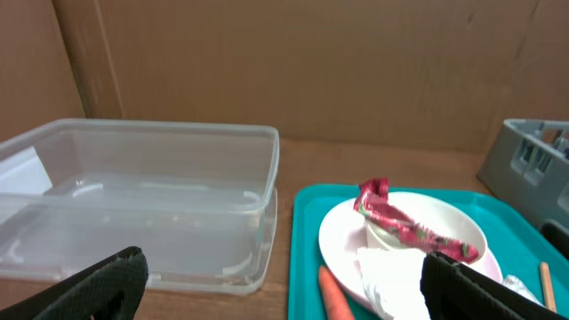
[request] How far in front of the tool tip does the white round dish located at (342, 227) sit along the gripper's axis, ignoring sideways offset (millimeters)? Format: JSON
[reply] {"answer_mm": 214}
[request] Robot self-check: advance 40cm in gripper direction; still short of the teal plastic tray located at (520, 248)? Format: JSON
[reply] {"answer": false}
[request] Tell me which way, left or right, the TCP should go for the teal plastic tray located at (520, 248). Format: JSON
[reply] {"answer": "right"}
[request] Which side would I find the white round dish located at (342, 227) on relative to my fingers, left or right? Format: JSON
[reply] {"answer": "right"}
